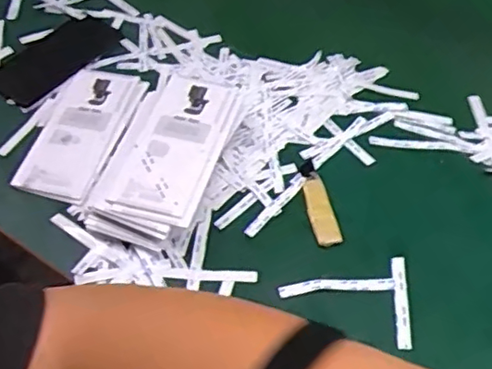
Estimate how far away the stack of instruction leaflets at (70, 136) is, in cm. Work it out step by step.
Opposite edges: (115, 73), (42, 196)
Actual size across the view ≈ 15.2 cm
Size in the image = √((115 − 42)² + (196 − 73)²) = 143 px
Focal length ≈ 600 px
Distance from the camera = focal length × actual size ÷ size in the image = 600 × 15.2 ÷ 143 = 63.8 cm
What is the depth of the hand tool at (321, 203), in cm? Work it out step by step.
Opposite edges: (304, 162), (333, 245)
Actual size across the view ≈ 8.8 cm
Size in the image = √((333 − 304)² + (245 − 162)²) = 88 px
Distance from the camera = focal length × actual size ÷ size in the image = 600 × 8.8 ÷ 88 = 60.0 cm
